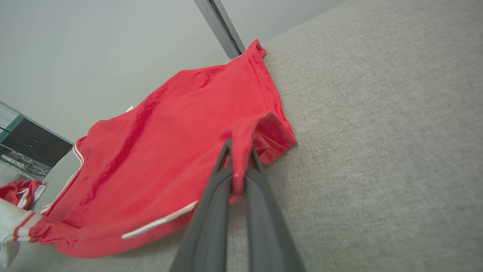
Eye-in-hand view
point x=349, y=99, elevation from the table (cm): 0.0
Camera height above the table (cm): 12.9
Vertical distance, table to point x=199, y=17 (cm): 2.0
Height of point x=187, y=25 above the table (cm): 1.9
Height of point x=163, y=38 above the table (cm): 2.4
